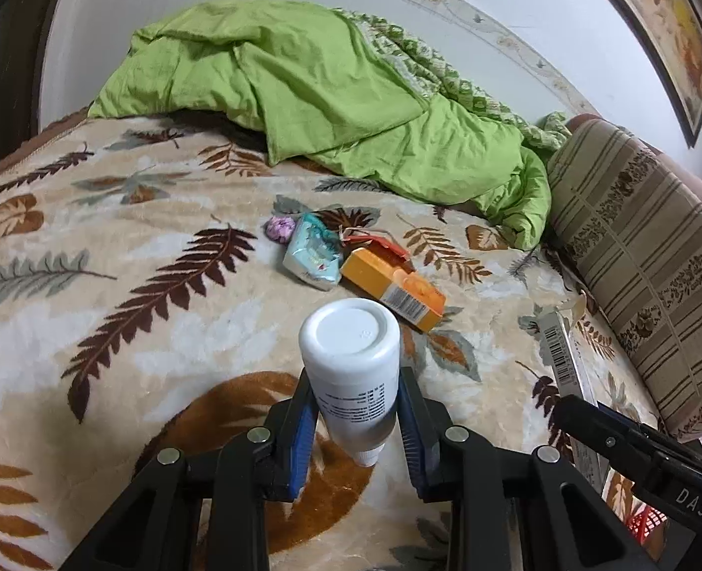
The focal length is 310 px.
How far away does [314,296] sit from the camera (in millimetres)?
272

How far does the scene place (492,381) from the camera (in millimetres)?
266

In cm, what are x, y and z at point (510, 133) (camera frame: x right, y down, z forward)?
(40.0, -39.2, 63.2)

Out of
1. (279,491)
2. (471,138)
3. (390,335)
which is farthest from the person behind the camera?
(471,138)

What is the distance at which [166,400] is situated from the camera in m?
0.148

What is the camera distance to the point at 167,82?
384 millimetres

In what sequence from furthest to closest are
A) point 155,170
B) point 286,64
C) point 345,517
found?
point 286,64 → point 155,170 → point 345,517

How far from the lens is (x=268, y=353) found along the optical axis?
20.8 centimetres

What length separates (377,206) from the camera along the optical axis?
0.478 m

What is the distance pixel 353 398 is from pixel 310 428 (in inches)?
0.85

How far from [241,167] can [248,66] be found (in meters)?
0.186

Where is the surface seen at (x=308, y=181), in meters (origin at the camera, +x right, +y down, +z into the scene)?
(-0.066, -0.162, 0.454)

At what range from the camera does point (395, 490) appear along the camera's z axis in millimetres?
155

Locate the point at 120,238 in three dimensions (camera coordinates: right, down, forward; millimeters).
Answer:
(-216, -46, 224)

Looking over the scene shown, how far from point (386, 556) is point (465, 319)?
0.870 ft

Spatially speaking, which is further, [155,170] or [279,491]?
[155,170]

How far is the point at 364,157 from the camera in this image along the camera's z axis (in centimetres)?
55.3

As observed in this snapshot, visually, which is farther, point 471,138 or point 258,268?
point 471,138

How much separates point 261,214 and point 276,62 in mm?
294

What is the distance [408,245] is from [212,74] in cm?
43.4

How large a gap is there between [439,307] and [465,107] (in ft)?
2.228

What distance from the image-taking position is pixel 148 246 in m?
0.233

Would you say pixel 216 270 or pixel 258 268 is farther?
pixel 258 268
